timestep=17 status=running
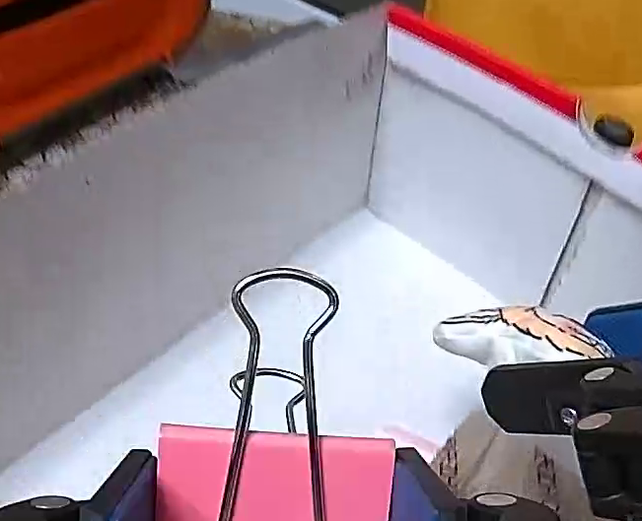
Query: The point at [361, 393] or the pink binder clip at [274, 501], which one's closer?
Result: pink binder clip at [274, 501]
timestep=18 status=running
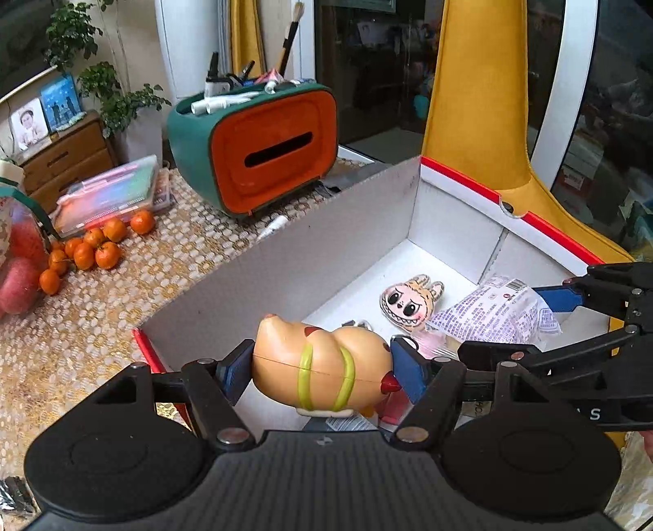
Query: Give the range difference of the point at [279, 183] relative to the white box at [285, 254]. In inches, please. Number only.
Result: 6.2
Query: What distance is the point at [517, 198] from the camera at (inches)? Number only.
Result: 15.5
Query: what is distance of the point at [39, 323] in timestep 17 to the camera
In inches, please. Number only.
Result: 8.8
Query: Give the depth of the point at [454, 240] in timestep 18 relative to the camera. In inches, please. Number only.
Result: 11.5
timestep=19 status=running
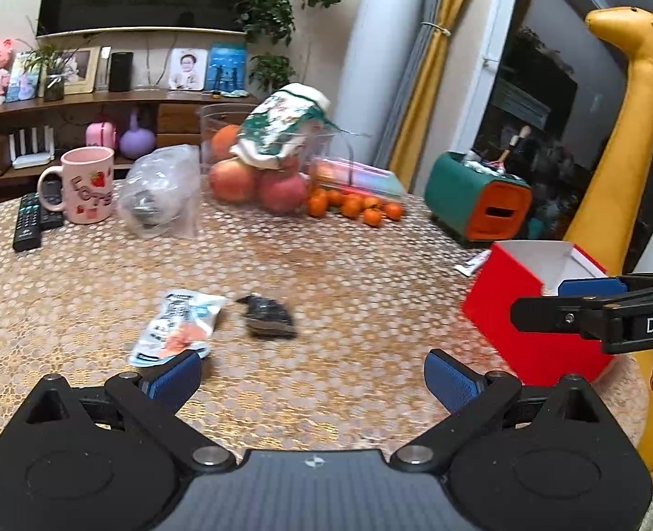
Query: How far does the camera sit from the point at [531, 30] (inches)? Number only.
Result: 56.5
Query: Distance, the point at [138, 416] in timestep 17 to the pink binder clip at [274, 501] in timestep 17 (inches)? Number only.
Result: 5.6
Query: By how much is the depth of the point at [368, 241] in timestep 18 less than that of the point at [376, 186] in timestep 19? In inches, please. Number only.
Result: 14.3
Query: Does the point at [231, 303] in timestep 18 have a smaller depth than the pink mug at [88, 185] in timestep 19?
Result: yes
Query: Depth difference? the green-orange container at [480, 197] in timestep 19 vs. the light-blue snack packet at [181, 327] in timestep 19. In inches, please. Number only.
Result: 10.7
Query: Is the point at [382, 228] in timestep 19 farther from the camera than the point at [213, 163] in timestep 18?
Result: yes
